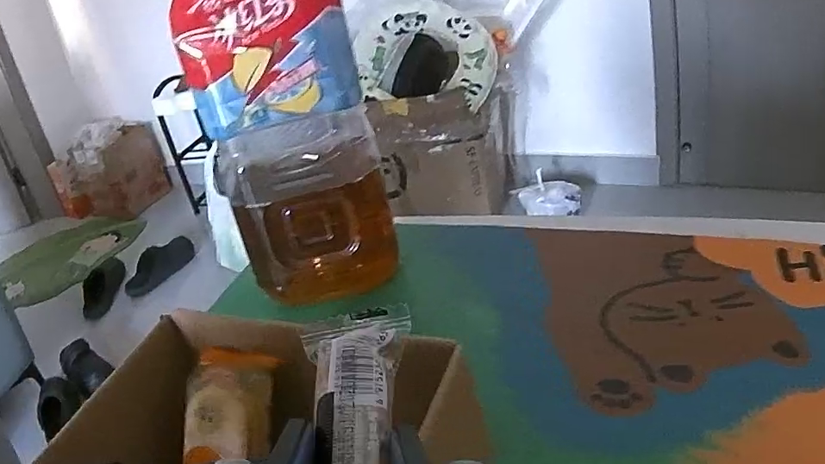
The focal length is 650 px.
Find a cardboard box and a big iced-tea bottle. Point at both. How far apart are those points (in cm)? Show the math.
Cardboard box: pixel (127, 178), depth ≈ 248.5 cm
Big iced-tea bottle: pixel (256, 15), depth ≈ 35.4 cm
Difference in the image plane ≈ 88.5 cm
Depth difference = 248.5 - 35.4 = 213.1 cm
Straight-line distance = √(difference in the image plane² + depth difference²) = √(88.5² + 213.1²) = 230.7 cm
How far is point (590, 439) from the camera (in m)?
0.314
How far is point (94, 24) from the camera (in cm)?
232.7
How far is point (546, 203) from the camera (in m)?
1.812
